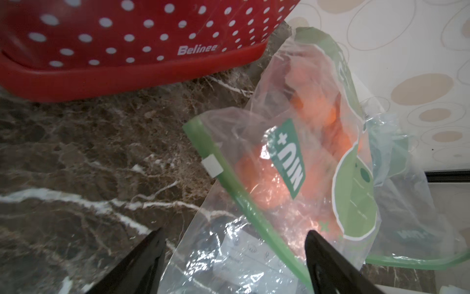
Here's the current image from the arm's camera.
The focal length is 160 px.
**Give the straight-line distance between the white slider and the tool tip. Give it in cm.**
Approximately 4.4 centimetres.

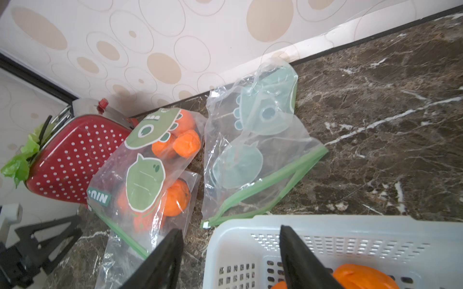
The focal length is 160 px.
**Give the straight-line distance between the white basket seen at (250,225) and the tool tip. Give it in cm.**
Approximately 11.0 centimetres.

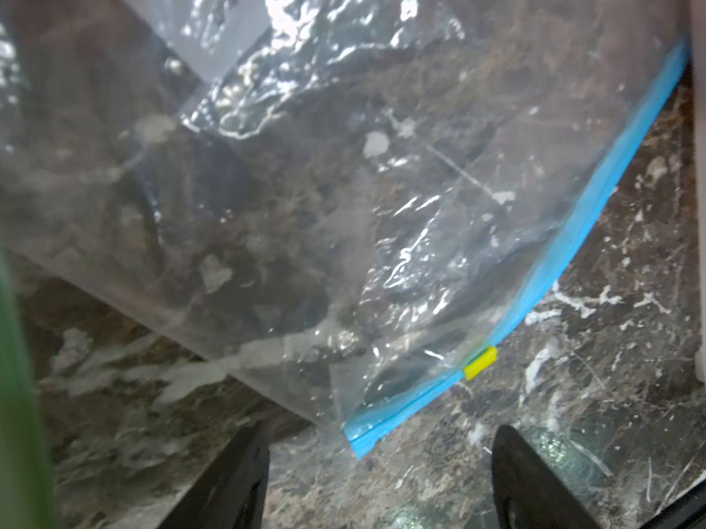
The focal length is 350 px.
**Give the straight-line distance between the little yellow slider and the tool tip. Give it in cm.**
Approximately 5.0 centimetres.

